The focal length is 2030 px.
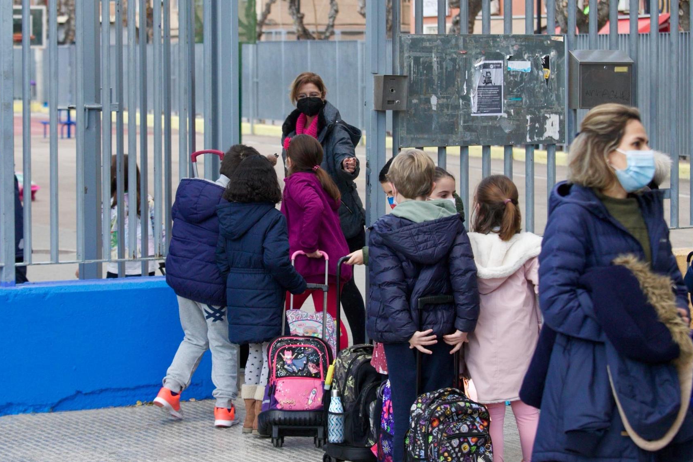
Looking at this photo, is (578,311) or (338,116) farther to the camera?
(338,116)

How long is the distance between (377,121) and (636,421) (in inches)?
218

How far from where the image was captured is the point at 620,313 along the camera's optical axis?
6.18 meters

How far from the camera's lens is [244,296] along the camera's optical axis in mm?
10695

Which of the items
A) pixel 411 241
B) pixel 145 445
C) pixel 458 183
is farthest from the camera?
pixel 458 183

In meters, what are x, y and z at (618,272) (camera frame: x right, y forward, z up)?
(0.84, 6.25, -0.13)

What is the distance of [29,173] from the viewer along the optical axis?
11.8m

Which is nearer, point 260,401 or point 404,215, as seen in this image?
point 404,215

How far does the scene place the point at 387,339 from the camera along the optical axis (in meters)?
8.71

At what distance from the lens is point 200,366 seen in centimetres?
1220

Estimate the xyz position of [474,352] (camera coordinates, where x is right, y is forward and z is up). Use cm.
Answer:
(58, 916, -55)

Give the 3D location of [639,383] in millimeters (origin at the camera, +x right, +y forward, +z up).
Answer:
(903, 6252, -471)

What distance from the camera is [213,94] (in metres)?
12.4

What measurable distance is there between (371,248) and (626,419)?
9.18 feet

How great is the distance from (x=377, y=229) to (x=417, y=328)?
0.47 metres

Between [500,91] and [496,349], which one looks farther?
[500,91]

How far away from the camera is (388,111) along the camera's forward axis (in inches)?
469

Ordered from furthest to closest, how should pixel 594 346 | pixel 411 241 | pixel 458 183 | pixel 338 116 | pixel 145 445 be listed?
pixel 458 183
pixel 338 116
pixel 145 445
pixel 411 241
pixel 594 346

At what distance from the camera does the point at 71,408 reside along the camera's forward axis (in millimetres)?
11721

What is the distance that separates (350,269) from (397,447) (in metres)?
3.06

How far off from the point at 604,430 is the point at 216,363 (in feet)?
17.0

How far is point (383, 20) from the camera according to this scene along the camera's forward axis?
37.0 ft

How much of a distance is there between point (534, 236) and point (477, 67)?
296cm
